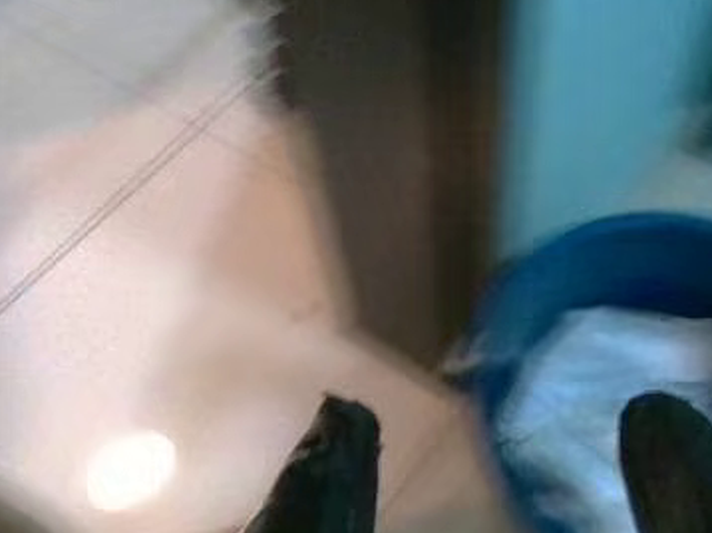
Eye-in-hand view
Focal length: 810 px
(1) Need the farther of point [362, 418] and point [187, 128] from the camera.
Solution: point [187, 128]
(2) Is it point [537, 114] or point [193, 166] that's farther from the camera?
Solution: point [193, 166]
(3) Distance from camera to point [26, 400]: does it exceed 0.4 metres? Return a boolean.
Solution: true
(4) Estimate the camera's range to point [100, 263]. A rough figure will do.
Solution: around 1.00 metres
